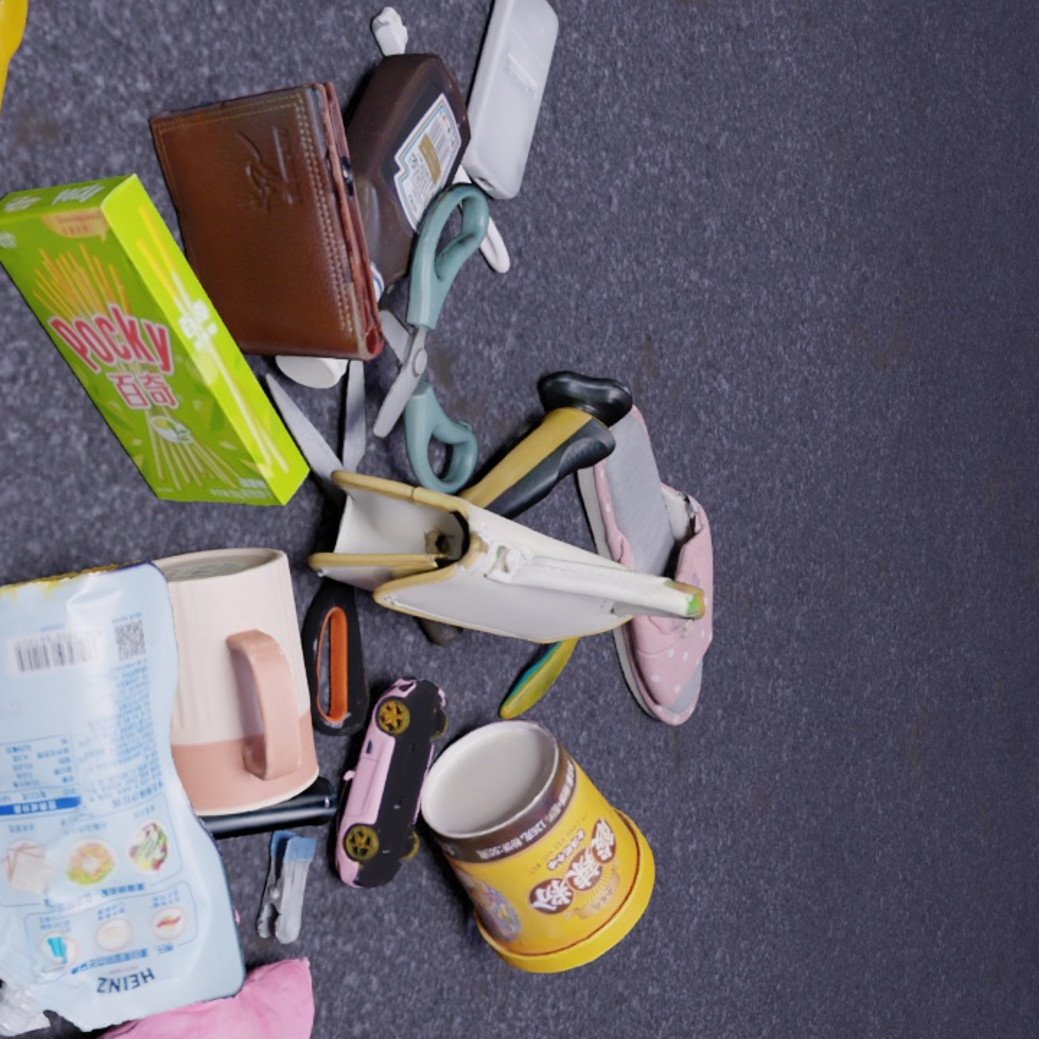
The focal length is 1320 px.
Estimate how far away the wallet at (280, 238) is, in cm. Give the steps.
Edges: (245, 96), (297, 356)
True size parallel to the image plane ≈ 12.3 cm
Size in pixels = √((297 - 245)² + (356 - 96)²) = 265 px
Depth = focal length · true size / size in pixels = 1320 · 12.3 / 265 = 61.3 cm
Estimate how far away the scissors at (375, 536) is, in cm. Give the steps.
Edges: (271, 373), (328, 733)
True size parallel to the image plane ≈ 20.4 cm
Size in pixels = √((328 - 271)² + (733 - 373)²) = 364 px
Depth = focal length · true size / size in pixels = 1320 · 20.4 / 364 = 74.0 cm
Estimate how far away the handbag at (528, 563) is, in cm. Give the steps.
Edges: (353, 499), (703, 591)
True size parallel to the image plane ≈ 18.7 cm
Size in pixels = √((703 - 353)² + (591 - 499)²) = 362 px
Depth = focal length · true size / size in pixels = 1320 · 18.7 / 362 = 68.2 cm
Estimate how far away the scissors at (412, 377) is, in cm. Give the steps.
Edges: (451, 185), (433, 490)
True size parallel to the image plane ≈ 17.4 cm
Size in pixels = √((451 - 433)² + (490 - 185)²) = 306 px
Depth = focal length · true size / size in pixels = 1320 · 17.4 / 306 = 75.1 cm
